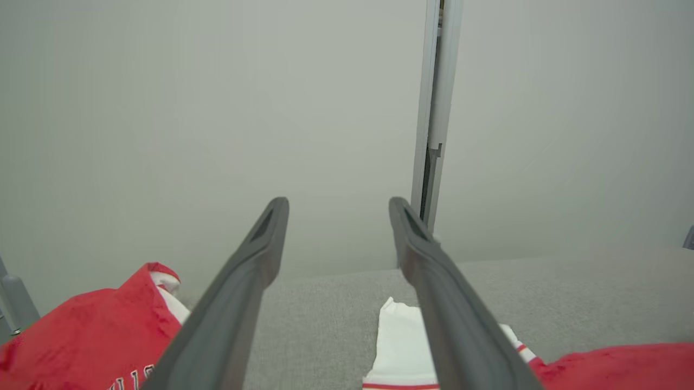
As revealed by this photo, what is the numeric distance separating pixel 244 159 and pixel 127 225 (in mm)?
331

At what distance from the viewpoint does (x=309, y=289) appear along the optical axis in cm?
36.9

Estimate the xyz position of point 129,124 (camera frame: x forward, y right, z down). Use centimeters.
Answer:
(52.6, -46.2, -17.2)

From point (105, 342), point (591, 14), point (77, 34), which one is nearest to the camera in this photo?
point (105, 342)

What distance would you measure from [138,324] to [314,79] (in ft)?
1.653

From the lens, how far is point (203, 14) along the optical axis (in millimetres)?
477

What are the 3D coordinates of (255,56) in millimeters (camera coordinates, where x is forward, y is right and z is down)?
(514, -189, -301)

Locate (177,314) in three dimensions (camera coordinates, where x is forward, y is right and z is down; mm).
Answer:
(267, -182, 116)

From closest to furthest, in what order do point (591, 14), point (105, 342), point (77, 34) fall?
point (105, 342), point (77, 34), point (591, 14)

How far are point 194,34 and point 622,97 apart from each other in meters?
1.026

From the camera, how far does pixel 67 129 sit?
1.681ft

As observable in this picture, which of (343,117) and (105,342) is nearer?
(105,342)

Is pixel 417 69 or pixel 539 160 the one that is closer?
pixel 417 69

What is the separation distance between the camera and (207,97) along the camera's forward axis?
0.528 meters

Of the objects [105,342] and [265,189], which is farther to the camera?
[265,189]

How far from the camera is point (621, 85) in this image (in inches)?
24.67

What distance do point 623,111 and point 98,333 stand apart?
1137mm

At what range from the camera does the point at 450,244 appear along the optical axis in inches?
29.30

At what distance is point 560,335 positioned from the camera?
0.275 metres

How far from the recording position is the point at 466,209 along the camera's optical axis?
2.329ft

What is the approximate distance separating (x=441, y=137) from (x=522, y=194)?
0.300m

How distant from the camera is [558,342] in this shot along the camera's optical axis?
26.6cm

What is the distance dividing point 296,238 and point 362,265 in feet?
0.650
